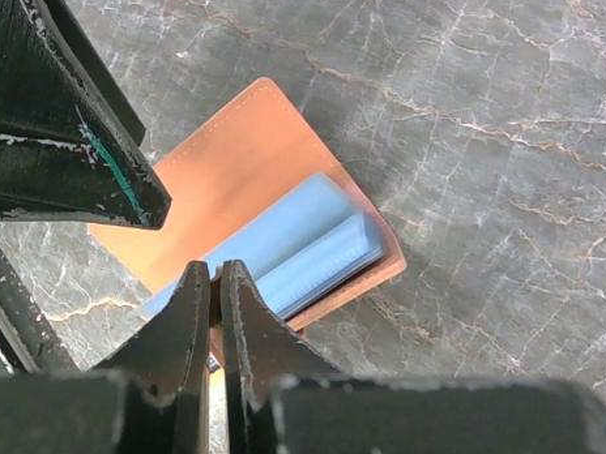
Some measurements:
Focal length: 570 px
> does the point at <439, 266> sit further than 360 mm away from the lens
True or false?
false
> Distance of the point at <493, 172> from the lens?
243 mm
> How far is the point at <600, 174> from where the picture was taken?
232 mm
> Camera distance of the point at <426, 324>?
241 mm
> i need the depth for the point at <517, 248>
236 mm
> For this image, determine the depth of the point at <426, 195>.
250 mm
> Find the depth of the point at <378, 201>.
256 mm
